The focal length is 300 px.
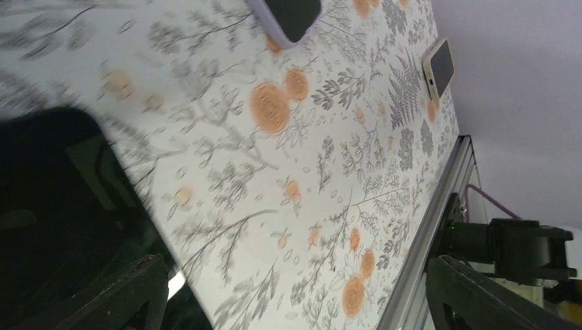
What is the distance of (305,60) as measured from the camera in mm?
264

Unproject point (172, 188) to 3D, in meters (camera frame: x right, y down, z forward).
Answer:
(-0.068, 0.014, 0.168)

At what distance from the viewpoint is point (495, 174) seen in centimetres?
71.2

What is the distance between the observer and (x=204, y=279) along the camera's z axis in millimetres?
178

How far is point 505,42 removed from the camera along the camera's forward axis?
57.0cm

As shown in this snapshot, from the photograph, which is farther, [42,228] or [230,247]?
[230,247]

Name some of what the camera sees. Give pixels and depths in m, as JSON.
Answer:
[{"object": "metal rail", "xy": [425, 227], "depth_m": 0.453}]

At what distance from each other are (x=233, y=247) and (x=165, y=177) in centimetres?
6.4

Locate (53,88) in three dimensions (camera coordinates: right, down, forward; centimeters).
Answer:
(-10.6, -3.3, 13.0)

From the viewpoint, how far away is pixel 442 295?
3.35 inches

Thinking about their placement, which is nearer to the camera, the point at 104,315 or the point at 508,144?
the point at 104,315

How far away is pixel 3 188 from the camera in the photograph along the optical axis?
0.370 ft

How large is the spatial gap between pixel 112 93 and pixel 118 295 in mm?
112

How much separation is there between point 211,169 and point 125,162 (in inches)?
1.99

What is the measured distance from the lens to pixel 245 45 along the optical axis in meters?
0.21

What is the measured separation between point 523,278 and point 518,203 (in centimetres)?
39.9

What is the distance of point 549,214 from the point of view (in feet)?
2.27
